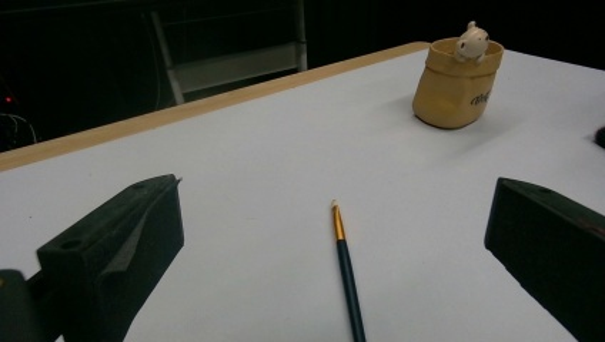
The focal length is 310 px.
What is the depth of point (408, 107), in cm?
39.5
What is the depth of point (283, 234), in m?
0.23
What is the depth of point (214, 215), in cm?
25.3
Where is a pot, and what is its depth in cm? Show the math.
Pixel: (457, 86)
Opposite edges: (441, 127), (474, 24)
Size in the image = √((474 − 441)² + (127 − 24)²) = 108 px
Actual size ≈ 10.3 cm
Depth = focal length × actual size / size in the image = 310 × 10.3 / 108 = 29.6 cm
